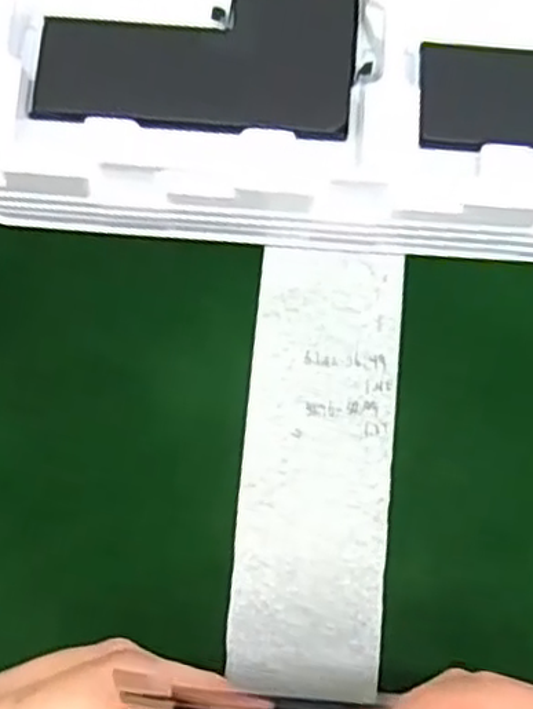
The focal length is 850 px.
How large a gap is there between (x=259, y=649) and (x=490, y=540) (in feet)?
0.280

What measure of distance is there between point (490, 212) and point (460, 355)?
48 millimetres

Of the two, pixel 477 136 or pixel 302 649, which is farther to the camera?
pixel 477 136

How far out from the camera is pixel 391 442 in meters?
0.288

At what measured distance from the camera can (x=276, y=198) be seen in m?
0.286

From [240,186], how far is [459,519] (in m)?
0.131

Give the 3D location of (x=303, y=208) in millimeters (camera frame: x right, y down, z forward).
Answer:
(12, -46, 288)

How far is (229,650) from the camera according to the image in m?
0.262

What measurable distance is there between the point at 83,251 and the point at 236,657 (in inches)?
5.98

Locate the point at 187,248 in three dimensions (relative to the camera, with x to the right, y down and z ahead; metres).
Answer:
(-0.028, -0.036, 0.311)

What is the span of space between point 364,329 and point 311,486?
5.9 cm

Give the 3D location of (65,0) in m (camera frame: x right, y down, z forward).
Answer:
(-0.070, -0.120, 0.311)

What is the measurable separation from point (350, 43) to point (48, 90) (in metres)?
0.105

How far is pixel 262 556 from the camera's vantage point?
10.76 inches

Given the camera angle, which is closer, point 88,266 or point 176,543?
point 176,543

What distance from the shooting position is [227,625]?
26.4 centimetres

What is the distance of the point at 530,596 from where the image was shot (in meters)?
0.275

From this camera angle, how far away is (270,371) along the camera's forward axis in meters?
0.295

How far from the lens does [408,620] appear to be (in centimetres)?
26.8

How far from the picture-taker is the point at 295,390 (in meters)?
0.294
